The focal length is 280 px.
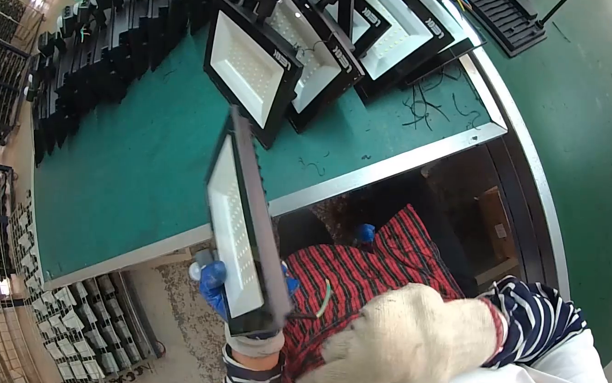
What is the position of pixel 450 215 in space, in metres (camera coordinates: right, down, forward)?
(0.572, 0.094, 1.008)

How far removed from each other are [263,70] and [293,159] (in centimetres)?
11.5

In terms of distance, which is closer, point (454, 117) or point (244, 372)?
point (244, 372)

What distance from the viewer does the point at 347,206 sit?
3.614 feet

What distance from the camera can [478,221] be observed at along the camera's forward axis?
0.947 m

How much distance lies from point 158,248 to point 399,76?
1.317 ft

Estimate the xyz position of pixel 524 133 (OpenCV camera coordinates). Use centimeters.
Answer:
(30.3, -8.1, 29.8)

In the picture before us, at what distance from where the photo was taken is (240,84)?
0.349 m

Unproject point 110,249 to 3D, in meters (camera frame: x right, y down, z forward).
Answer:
(-0.335, 0.099, 0.392)

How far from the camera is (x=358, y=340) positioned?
0.175 meters

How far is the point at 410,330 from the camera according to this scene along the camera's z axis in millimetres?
172

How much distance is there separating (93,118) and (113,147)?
119mm

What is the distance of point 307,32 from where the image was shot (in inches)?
10.61

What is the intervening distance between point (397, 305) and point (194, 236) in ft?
0.913

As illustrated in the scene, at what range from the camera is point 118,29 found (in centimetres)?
31.7

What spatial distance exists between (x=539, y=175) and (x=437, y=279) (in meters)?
0.220

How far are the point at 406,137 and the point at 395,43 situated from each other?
12.1cm

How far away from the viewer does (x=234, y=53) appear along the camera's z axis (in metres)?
0.341

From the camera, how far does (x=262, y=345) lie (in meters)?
0.284
